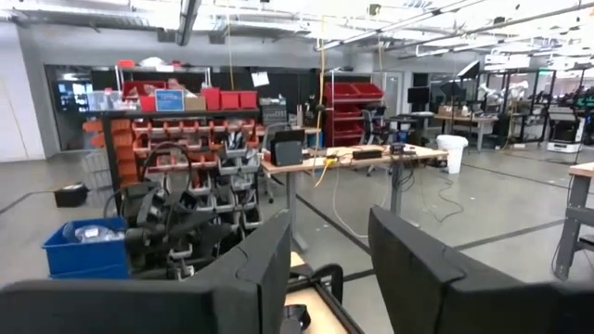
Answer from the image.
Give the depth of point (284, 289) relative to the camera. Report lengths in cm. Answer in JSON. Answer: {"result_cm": 9}
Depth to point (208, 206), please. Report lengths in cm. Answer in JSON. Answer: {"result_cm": 225}
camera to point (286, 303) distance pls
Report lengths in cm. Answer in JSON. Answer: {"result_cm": 71}
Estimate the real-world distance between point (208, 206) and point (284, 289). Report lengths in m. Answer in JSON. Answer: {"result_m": 2.28}
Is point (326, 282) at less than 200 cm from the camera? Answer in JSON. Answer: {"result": true}
